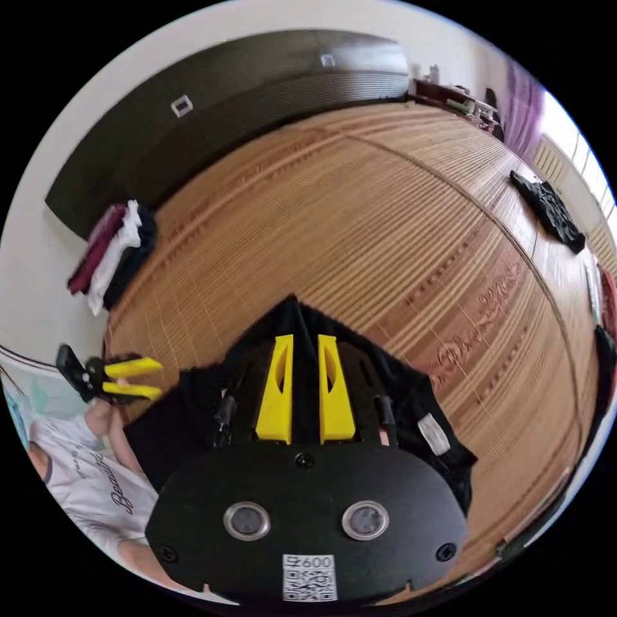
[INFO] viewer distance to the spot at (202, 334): 43 cm
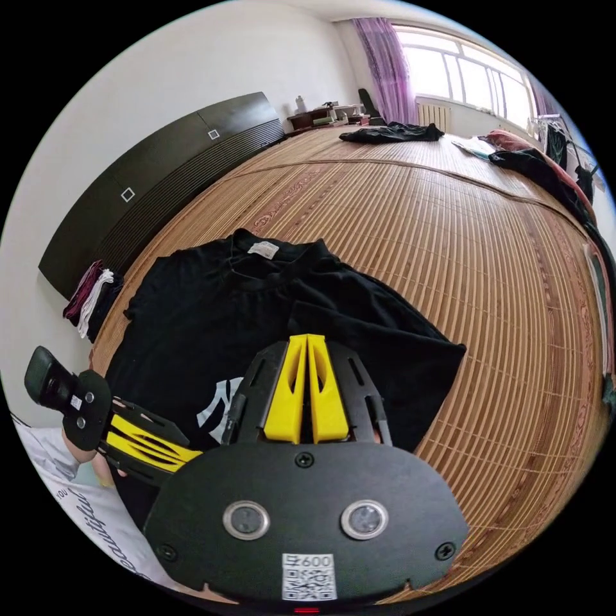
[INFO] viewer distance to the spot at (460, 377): 18 cm
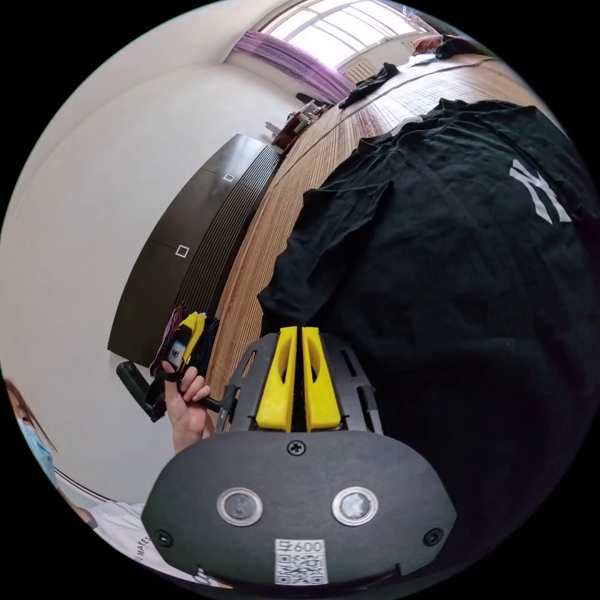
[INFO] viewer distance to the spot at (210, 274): 146 cm
